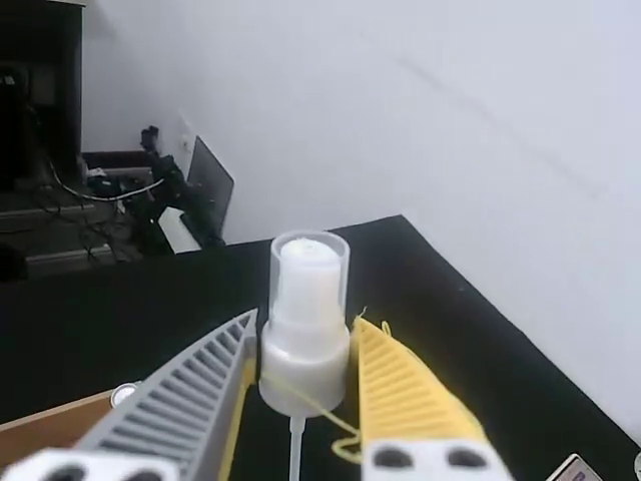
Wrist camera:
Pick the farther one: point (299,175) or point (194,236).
point (194,236)
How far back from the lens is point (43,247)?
1.61 m
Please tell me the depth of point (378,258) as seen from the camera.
0.75 m
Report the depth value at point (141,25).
1.73 m
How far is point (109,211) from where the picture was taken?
1.81 m
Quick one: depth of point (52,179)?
1.82 m
